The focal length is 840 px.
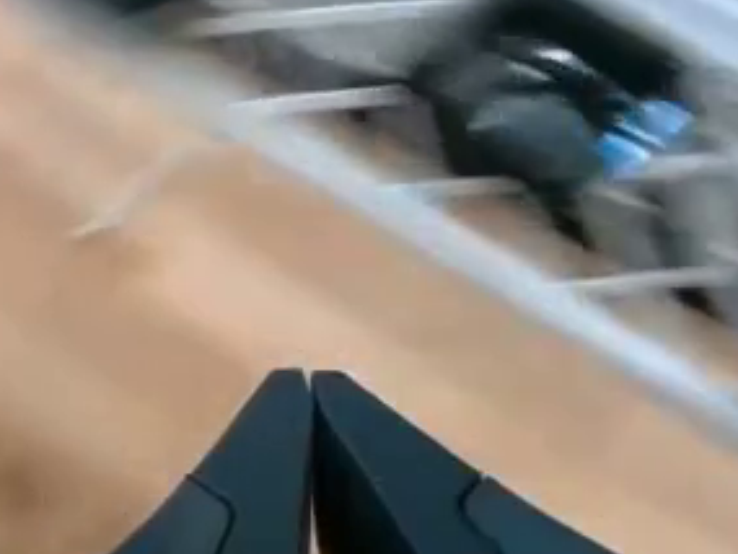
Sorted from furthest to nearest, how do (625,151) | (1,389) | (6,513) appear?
(1,389) → (6,513) → (625,151)

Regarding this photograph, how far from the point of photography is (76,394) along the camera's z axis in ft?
1.11

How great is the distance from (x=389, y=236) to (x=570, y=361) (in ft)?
0.32

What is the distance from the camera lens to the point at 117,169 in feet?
1.31

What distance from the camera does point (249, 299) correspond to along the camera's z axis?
37.3 centimetres

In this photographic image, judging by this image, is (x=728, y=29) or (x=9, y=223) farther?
(x=9, y=223)

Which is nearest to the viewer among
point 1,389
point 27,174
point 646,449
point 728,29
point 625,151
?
point 625,151

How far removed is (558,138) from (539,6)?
44 millimetres

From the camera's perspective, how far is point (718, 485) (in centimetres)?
35.9

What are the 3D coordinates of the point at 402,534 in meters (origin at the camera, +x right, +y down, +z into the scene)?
(0.002, 0.020, 0.068)

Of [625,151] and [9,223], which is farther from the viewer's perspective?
[9,223]

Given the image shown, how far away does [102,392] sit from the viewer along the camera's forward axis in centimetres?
34.0

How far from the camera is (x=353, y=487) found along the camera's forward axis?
82 millimetres

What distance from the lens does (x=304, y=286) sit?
381mm

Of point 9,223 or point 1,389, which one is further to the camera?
point 9,223

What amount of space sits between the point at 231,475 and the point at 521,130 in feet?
0.57

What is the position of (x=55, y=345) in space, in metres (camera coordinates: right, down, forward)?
(-0.135, 0.029, 0.348)

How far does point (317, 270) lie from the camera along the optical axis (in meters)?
0.39

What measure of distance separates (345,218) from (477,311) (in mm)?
75

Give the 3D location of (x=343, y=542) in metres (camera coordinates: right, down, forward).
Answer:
(-0.003, 0.027, 0.087)

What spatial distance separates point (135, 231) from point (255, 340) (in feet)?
0.26

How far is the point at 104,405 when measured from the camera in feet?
1.11
